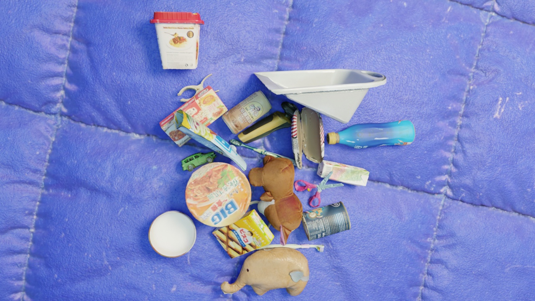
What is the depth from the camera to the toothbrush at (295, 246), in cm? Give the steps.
Edges: (263, 246), (323, 248)
Real span across the view ≈ 15.8 cm
Apparent span = √((323 - 263)² + (248 - 246)²) = 60 px
Focal length ≈ 380 px
Depth = focal length · real span / apparent span = 380 · 15.8 / 60 = 100.1 cm
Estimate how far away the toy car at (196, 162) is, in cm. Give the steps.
Edges: (182, 167), (215, 153)
Real span across the view ≈ 8.9 cm
Apparent span = √((215 - 182)² + (167 - 153)²) = 36 px
Depth = focal length · real span / apparent span = 380 · 8.9 / 36 = 93.9 cm
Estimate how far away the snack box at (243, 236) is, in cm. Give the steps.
Edges: (222, 246), (265, 224)
Real span across the view ≈ 12.1 cm
Apparent span = √((265 - 222)² + (246 - 224)²) = 48 px
Depth = focal length · real span / apparent span = 380 · 12.1 / 48 = 95.8 cm
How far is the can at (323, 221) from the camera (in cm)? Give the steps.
Edges: (303, 227), (348, 214)
Real span across the view ≈ 11.9 cm
Apparent span = √((348 - 303)² + (227 - 214)²) = 47 px
Depth = focal length · real span / apparent span = 380 · 11.9 / 47 = 96.2 cm
